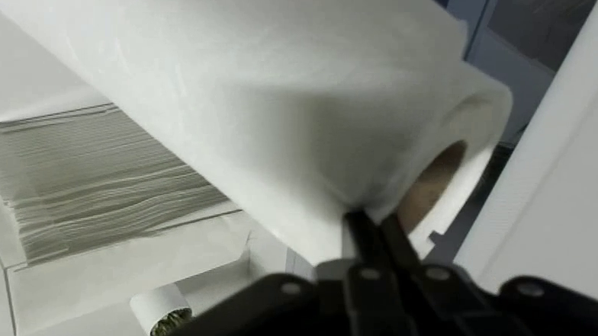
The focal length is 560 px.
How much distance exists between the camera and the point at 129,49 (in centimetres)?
16.9

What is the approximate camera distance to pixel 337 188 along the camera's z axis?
0.168m

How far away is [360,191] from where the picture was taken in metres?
0.167

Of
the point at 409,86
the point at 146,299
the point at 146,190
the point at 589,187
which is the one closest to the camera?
the point at 409,86

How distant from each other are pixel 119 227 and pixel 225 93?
1.200ft

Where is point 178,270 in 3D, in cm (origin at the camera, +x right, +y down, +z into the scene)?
(-12.3, 10.4, 56.0)

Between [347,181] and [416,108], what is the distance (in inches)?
1.13

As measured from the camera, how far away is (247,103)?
165 mm

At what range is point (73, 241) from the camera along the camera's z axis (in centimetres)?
46.7

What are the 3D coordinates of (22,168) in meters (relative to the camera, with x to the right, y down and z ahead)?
(-0.260, 0.000, 0.513)

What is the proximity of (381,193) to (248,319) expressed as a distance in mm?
72

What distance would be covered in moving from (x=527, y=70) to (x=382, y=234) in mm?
863

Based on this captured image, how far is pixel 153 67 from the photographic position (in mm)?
169

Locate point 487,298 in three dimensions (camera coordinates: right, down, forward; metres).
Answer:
(0.041, 0.029, 0.124)

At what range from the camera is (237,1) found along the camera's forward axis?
0.158 m

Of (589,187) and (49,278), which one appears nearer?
(49,278)

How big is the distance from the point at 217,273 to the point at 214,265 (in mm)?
417

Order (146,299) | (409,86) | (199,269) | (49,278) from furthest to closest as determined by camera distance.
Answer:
(146,299) > (199,269) > (49,278) > (409,86)

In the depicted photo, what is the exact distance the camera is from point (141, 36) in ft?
0.543

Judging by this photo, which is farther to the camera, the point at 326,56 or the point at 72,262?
the point at 72,262

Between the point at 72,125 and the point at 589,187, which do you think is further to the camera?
the point at 72,125

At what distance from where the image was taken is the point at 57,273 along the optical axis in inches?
17.91

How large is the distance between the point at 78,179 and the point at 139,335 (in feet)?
1.896
